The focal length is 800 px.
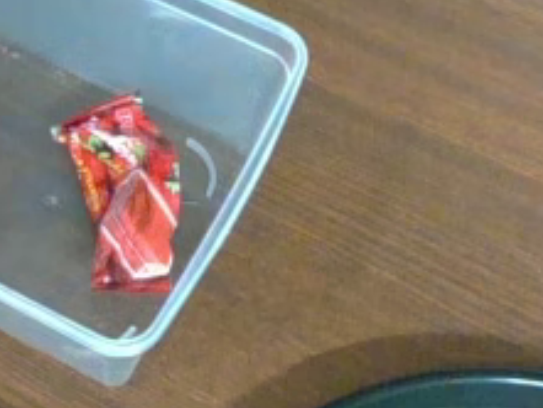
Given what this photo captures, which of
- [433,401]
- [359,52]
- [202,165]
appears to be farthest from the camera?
[359,52]

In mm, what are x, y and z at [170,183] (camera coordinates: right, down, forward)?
(-53, -11, 416)

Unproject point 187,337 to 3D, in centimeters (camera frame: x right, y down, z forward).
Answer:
(-4.4, 7.0, 41.7)

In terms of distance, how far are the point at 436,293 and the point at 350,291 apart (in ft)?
0.153

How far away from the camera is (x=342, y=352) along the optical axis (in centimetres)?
43.1

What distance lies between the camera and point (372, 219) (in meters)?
0.472

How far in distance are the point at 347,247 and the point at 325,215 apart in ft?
0.073

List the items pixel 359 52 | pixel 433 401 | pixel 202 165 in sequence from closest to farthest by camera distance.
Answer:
pixel 433 401 < pixel 202 165 < pixel 359 52

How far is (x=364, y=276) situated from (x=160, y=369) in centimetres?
12.5

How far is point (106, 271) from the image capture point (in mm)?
404

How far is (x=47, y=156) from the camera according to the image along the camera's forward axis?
44.6 centimetres

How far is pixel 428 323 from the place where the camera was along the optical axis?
44.9 centimetres

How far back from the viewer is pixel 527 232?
48.8 cm

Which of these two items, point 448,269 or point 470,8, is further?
point 470,8

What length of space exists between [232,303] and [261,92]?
112 mm

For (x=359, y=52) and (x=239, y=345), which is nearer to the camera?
(x=239, y=345)

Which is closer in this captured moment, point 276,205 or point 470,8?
point 276,205

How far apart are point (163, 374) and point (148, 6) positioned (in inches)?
7.54

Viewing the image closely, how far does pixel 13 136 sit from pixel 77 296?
0.107 metres

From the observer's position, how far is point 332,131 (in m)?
0.497

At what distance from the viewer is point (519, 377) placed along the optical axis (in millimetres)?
424

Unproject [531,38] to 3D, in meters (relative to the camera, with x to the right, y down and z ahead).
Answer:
(0.160, -0.104, 0.560)

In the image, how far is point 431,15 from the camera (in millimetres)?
554
